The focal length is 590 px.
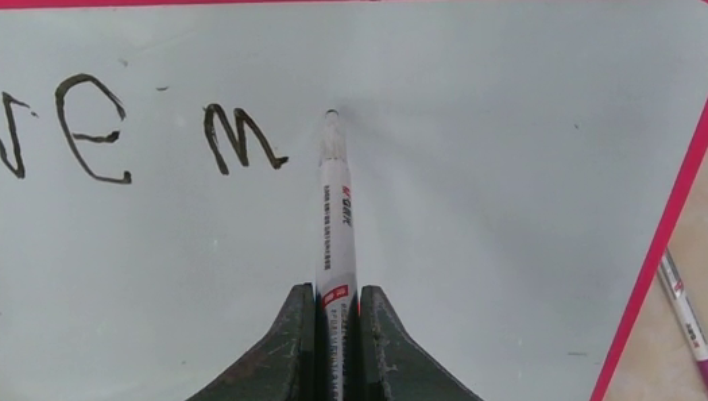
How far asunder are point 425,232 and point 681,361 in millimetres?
233

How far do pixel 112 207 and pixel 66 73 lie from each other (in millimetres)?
60

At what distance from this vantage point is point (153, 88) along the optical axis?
20.3cm

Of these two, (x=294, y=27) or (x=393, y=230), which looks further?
(x=393, y=230)

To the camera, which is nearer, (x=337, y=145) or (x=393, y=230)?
(x=337, y=145)

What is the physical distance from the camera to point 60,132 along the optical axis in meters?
0.217

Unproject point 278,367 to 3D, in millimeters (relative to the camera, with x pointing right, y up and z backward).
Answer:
(-12, -26, -90)

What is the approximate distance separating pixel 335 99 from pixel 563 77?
76mm

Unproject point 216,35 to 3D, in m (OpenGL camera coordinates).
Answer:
(-0.044, 0.053, -0.190)

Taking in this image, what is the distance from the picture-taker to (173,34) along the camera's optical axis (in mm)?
190

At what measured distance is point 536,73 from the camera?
19.0 centimetres

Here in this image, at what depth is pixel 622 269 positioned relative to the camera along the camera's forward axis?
9.59 inches

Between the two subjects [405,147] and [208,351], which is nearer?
[405,147]

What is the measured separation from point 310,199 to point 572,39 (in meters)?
0.110

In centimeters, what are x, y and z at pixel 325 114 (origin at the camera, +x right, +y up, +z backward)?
(-1.0, 3.0, -20.2)

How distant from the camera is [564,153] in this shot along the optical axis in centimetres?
20.9

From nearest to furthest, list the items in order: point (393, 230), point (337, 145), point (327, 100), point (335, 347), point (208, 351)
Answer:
point (335, 347), point (337, 145), point (327, 100), point (393, 230), point (208, 351)

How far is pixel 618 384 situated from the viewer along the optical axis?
1.187 feet

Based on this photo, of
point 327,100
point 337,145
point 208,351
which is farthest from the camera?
point 208,351

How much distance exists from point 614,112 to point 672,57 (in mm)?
24

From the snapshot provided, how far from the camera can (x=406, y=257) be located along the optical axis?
247 mm

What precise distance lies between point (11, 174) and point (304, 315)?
174 millimetres

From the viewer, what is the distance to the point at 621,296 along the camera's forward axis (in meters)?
0.254
